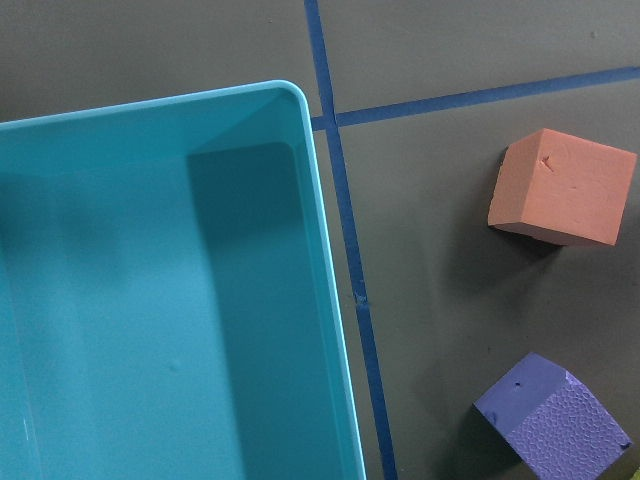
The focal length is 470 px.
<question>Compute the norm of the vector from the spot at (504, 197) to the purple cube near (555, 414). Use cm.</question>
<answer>about 14.8 cm</answer>
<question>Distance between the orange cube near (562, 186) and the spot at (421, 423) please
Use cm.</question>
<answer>about 19.8 cm</answer>
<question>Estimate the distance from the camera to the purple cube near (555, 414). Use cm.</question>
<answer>about 29.9 cm</answer>
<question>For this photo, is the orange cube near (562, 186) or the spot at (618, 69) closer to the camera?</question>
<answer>the orange cube near (562, 186)</answer>
